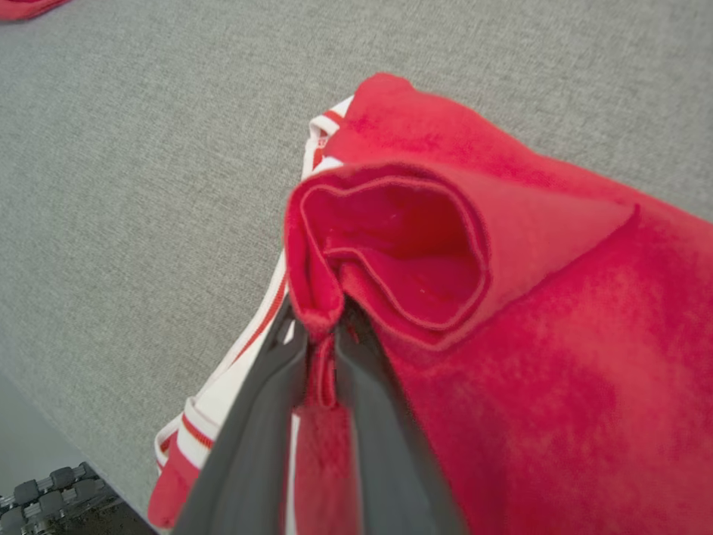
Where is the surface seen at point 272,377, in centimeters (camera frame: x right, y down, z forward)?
(-1.7, 2.2, 7.3)

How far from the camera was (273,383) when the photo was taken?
0.072 m

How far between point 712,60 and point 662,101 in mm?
25

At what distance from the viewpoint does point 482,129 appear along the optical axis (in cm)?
12.3

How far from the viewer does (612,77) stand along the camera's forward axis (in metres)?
0.139

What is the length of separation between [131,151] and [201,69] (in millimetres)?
53

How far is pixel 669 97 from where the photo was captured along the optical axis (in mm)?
134

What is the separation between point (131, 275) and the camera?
159mm

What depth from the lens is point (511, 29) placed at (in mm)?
150

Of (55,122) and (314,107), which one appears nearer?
(314,107)

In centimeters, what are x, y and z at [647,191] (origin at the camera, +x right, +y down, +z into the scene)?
(9.1, -2.4, 12.7)

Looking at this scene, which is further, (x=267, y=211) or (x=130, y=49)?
(x=130, y=49)

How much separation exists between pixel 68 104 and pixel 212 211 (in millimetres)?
126

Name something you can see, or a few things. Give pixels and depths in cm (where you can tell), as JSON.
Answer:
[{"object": "cushion", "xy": [88, 183], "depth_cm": 17.4}, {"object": "jersey", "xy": [540, 372]}]

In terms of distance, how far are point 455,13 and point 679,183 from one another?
103mm

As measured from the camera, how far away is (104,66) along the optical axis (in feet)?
0.620

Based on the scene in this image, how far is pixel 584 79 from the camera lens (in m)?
0.141

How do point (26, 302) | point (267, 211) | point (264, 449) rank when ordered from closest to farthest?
1. point (264, 449)
2. point (267, 211)
3. point (26, 302)
